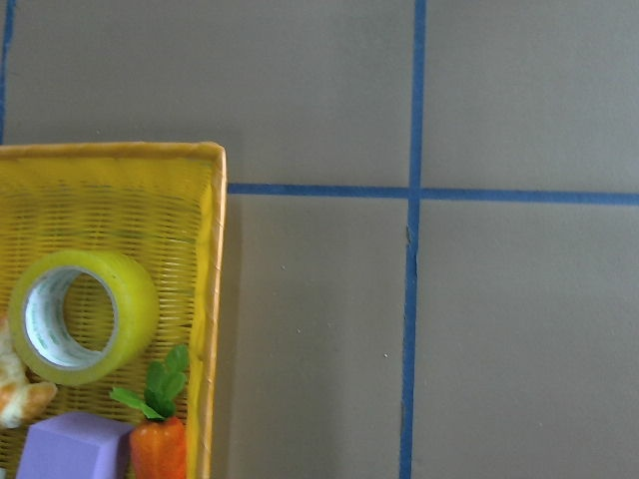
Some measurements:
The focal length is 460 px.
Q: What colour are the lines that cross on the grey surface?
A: The lines are blue.
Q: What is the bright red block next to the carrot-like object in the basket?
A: That block is purple, not red
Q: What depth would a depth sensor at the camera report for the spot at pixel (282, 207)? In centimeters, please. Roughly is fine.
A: 42
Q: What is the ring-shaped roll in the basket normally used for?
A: Sticking or sealing things
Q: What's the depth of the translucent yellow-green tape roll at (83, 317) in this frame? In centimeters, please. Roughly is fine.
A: 42
